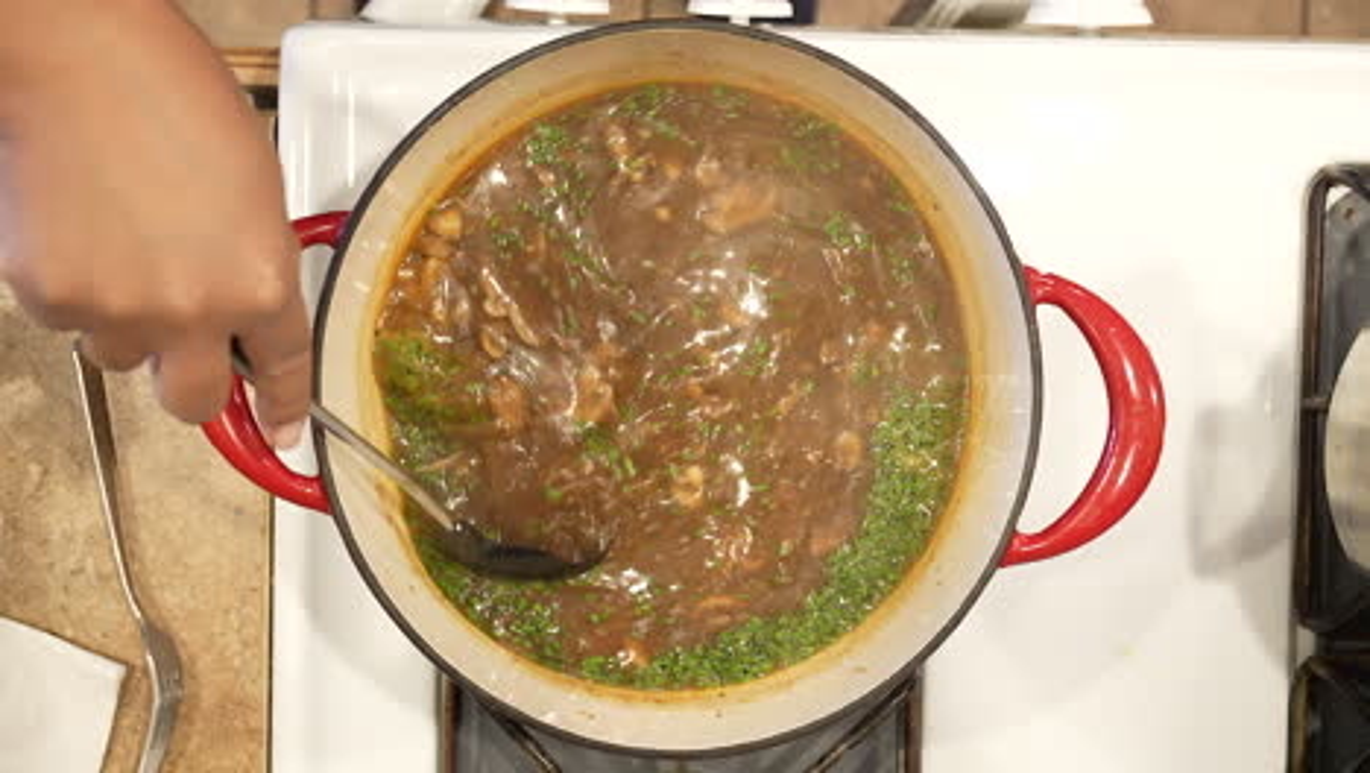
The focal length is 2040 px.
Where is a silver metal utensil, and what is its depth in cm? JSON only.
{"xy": [443, 516], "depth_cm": 77.7}
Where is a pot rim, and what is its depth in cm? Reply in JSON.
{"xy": [765, 39], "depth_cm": 74.0}
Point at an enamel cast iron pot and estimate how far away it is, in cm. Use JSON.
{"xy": [987, 376], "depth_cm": 79.7}
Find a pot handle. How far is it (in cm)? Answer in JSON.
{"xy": [1125, 423], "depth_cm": 76.0}
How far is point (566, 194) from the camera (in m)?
0.79
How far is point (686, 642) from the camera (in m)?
0.81
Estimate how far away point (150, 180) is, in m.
0.52
